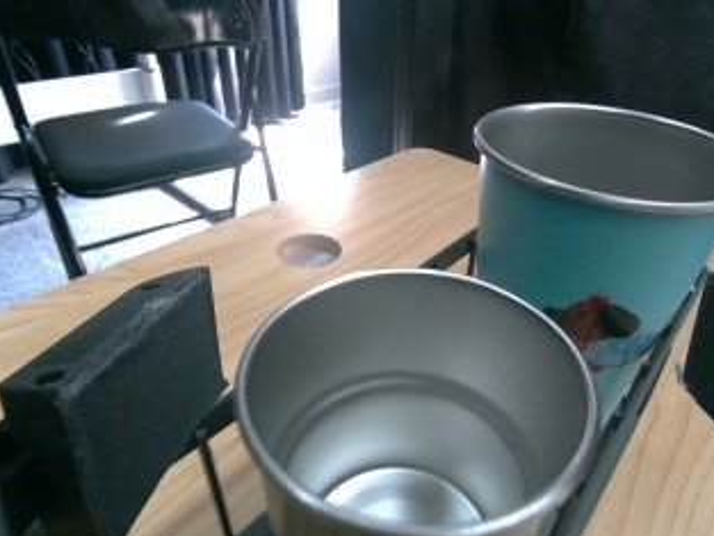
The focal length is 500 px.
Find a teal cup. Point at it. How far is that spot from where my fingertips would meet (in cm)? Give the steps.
Where the fingertips would meet: pixel (451, 302), depth ≈ 11.2 cm
Teal cup: pixel (589, 210), depth ≈ 12.6 cm
Forward = object depth - fingertip depth = 12.6 - 11.2 = 1.4 cm
Right of the fingertips ≈ 3.7 cm
Down from the fingertips ≈ -2.2 cm
Total distance = sqrt(forward^2 + right^2 + down^2) = sqrt(1.4^2 + 3.7^2 + (-2.2)^2) = 4.5 cm
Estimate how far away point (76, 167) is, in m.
0.868
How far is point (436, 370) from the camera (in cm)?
15.2
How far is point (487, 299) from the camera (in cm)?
13.8
